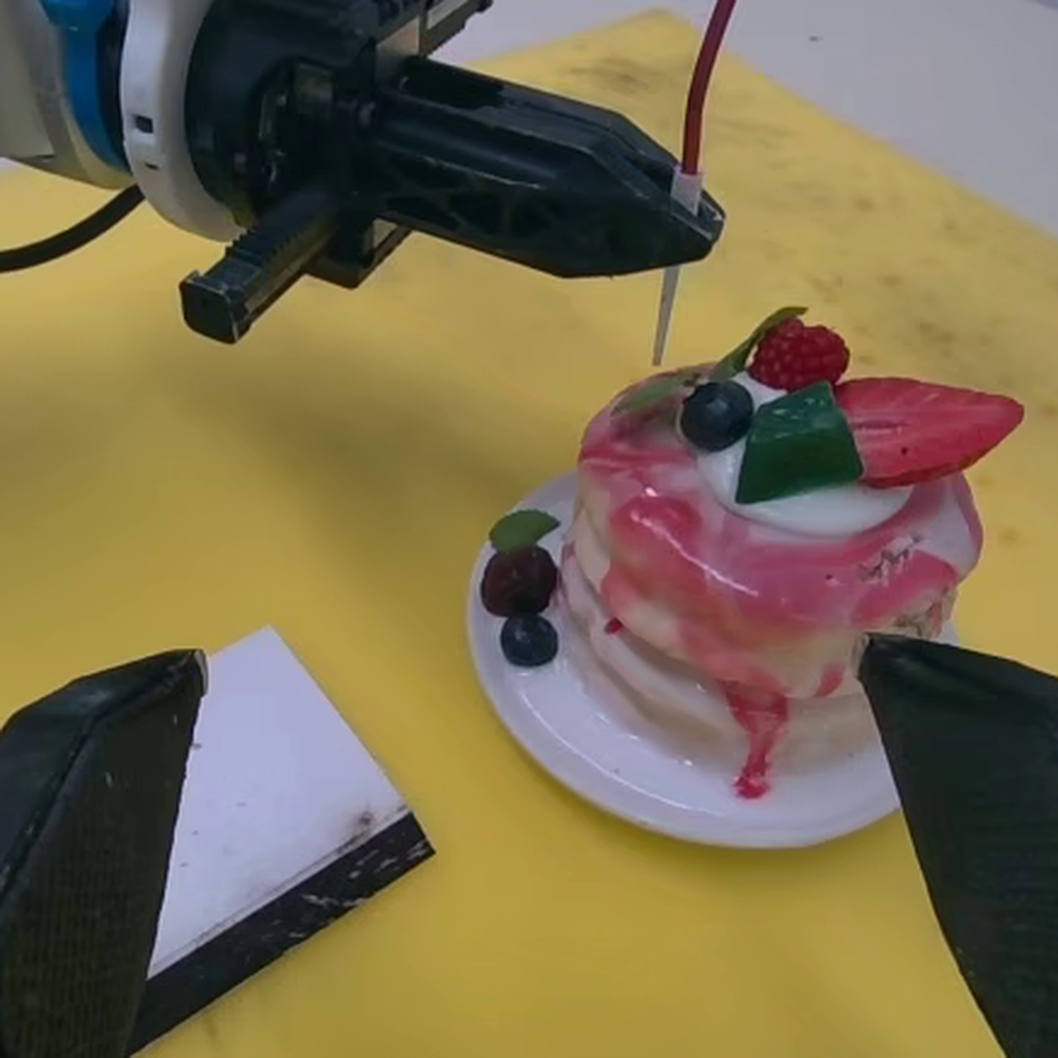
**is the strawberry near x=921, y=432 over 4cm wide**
no

